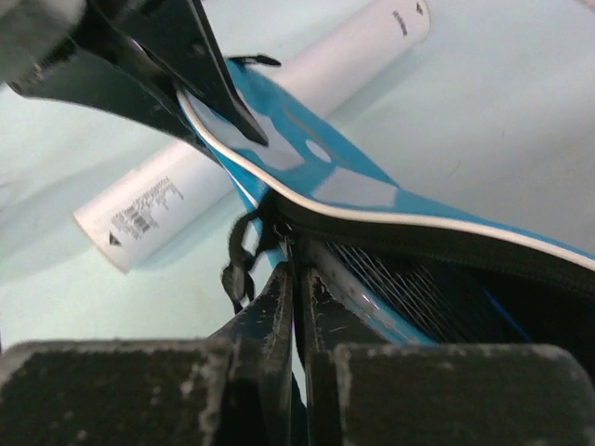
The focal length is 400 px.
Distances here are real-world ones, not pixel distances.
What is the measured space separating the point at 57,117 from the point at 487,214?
46.8cm

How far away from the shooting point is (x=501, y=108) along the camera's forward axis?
0.407 meters

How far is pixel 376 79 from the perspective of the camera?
0.439 m

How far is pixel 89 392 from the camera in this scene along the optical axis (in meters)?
0.032

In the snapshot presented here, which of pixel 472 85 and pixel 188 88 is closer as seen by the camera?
pixel 188 88

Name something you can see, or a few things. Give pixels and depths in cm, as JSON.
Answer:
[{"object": "white tube", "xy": [330, 78], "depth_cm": 38.8}, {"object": "worktop", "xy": [516, 103], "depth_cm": 40.8}]

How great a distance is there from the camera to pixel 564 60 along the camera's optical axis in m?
0.432

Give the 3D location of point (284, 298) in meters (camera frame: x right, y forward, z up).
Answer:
(-0.004, 0.108, -0.020)

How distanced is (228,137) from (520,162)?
32.4 cm

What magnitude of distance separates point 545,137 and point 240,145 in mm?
352

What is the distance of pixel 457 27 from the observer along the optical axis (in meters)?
0.471

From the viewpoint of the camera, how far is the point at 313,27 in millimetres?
490

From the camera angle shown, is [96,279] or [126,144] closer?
[96,279]

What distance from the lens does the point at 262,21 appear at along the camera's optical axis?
0.504 metres

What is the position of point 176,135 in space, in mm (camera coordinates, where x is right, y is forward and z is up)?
(-51, 168, 37)

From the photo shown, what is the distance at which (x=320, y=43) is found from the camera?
39.0 centimetres

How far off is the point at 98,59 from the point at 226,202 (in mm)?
263

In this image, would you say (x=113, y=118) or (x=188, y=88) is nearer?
(x=188, y=88)
